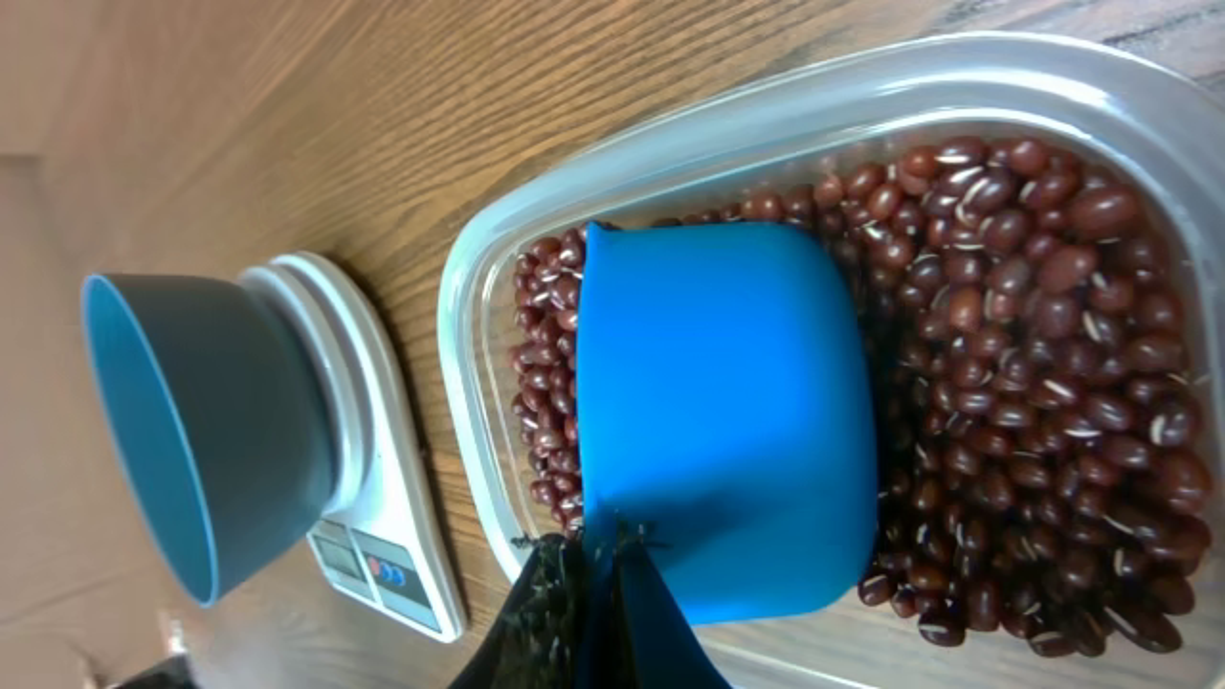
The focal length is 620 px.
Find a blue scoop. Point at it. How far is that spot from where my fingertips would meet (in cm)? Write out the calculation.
Where the fingertips would meet: pixel (606, 570), depth ≈ 9.5 cm
Blue scoop: pixel (730, 441), depth ≈ 10.1 cm
Forward = object depth − fingertip depth = 10.1 − 9.5 = 0.6 cm
Right of the fingertips ≈ 2.0 cm
Down from the fingertips ≈ -1.9 cm
Total distance = √(forward² + right² + down²) = √(0.6² + 2.0² + (-1.9)²) = 2.8 cm
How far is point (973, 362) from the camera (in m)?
0.108
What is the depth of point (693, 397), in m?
0.103
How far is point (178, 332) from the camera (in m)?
0.259
